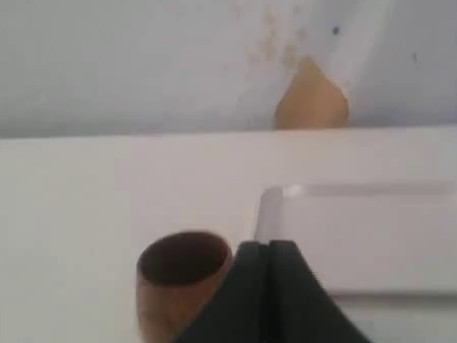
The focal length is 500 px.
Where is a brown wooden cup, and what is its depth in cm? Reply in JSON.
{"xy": [182, 269], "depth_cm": 37.4}
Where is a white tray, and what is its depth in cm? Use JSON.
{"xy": [369, 238], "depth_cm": 47.4}
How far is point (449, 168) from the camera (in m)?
0.60
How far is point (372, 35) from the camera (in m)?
0.71
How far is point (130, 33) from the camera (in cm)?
73.0
